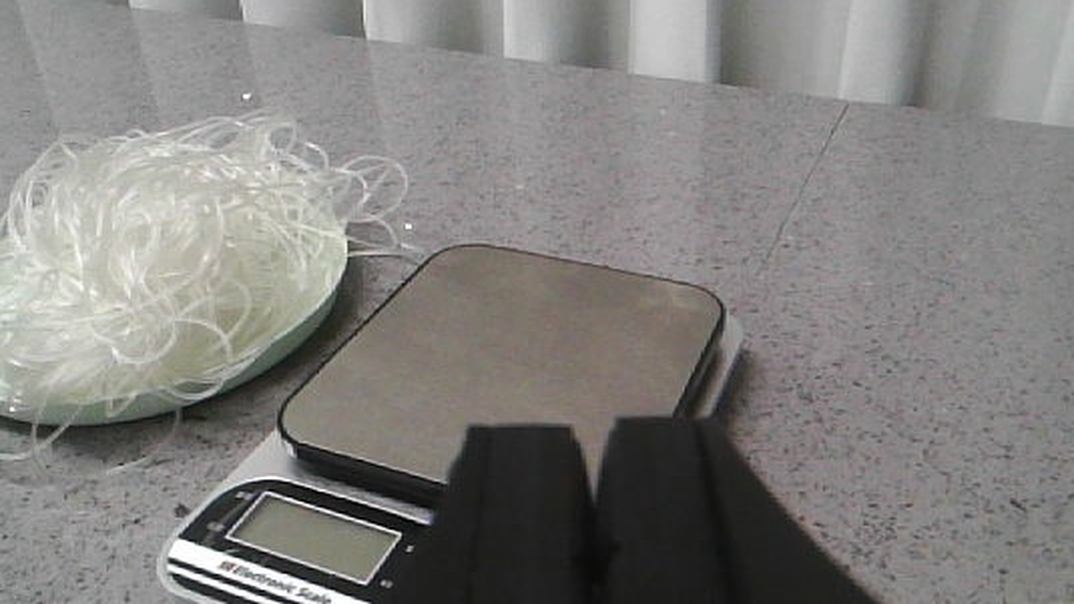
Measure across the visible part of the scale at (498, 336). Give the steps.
Real size ~ 21.6 cm
Edge pixels: (177, 597), (658, 277)
Size in pixels = sqrt((658 - 177)**2 + (597 - 277)**2) = 578 px
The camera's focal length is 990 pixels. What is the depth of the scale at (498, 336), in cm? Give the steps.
Depth = focal length * real size / size in pixels = 990 * 21.6 / 578 = 37.0 cm
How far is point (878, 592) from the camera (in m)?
0.326
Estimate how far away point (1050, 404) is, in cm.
40.5
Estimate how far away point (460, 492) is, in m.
0.094
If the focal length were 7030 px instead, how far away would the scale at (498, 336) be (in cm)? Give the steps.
Depth = focal length * real size / size in pixels = 7030 * 21.6 / 578 = 262.7 cm
